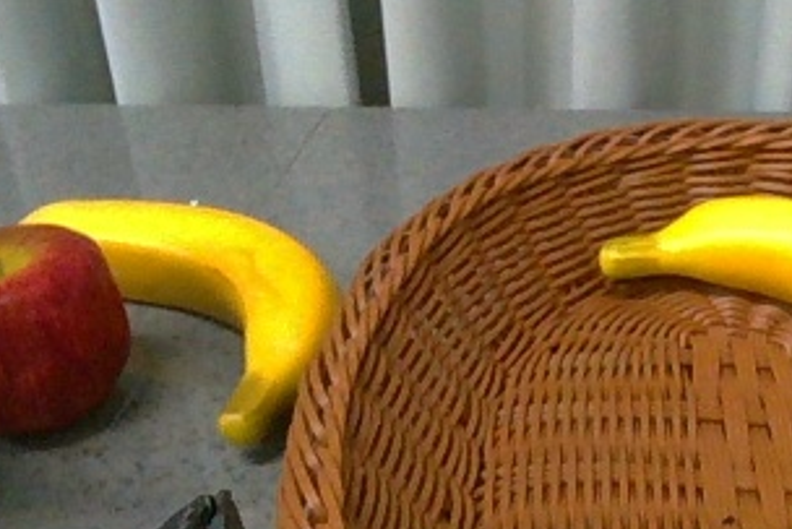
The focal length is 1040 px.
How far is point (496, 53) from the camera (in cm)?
66.1
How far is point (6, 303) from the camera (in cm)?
33.0
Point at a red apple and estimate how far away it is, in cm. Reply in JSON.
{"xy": [22, 353], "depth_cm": 33.4}
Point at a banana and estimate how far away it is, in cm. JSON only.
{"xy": [225, 267], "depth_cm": 39.3}
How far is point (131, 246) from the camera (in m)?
0.415
